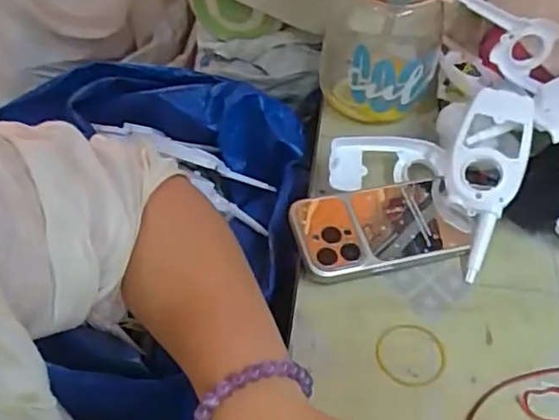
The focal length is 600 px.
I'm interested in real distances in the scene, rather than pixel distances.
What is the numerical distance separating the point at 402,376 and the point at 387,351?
2.1 cm

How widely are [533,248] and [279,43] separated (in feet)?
1.394

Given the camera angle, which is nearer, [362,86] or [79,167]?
[79,167]

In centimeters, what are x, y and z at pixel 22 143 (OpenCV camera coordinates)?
(-13.7, -3.5, 31.6)

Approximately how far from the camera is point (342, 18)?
0.686 meters

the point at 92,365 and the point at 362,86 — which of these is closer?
the point at 92,365

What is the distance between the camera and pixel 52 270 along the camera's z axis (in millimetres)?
306

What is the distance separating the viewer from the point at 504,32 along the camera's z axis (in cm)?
53.5

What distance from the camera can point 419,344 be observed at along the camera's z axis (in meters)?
0.429

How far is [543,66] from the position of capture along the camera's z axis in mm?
563

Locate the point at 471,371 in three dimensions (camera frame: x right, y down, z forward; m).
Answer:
(0.132, 0.111, 0.415)

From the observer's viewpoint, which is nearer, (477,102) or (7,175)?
(7,175)

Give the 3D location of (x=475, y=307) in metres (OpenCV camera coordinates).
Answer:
(0.147, 0.074, 0.454)

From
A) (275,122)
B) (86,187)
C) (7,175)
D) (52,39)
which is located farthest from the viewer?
(52,39)

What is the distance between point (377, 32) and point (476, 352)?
393mm

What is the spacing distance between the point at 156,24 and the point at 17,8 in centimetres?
26.0

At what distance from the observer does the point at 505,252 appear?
49.0cm

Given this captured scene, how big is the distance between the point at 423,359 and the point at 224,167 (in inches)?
11.90

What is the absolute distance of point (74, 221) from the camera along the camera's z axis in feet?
1.033

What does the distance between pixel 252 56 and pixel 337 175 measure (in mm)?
318

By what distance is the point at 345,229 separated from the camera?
0.475 metres

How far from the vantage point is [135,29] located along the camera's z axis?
1.106m

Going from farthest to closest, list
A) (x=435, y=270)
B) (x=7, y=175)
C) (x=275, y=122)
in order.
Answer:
(x=275, y=122), (x=435, y=270), (x=7, y=175)
